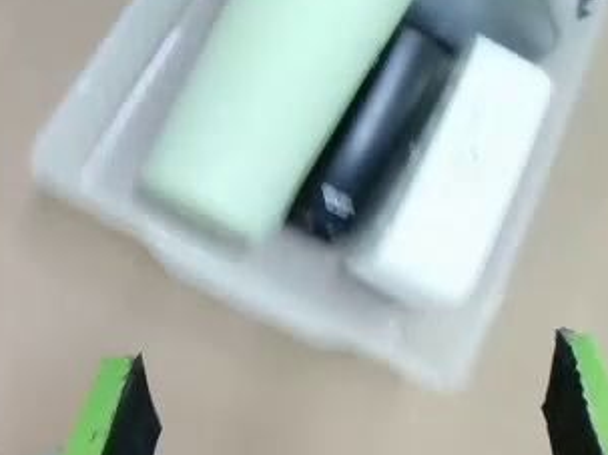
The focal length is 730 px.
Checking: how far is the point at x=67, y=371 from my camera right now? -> 34.6 cm
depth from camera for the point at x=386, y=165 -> 35.6 cm
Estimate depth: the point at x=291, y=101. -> 32.0 cm
